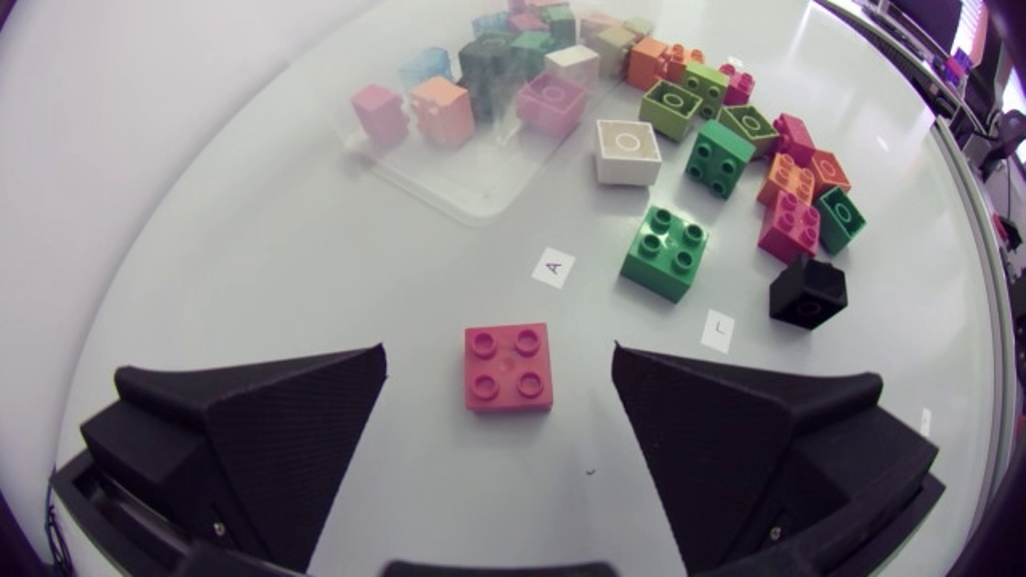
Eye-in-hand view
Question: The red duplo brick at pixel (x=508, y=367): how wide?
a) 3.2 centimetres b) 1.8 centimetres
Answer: a

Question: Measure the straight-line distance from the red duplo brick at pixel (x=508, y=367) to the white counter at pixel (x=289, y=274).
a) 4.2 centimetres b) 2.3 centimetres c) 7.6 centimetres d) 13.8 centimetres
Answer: d

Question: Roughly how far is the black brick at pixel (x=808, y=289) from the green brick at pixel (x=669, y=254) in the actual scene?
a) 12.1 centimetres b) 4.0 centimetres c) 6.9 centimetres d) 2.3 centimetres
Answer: c

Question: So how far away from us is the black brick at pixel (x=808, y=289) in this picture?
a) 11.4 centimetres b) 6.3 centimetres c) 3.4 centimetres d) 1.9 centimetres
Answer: a

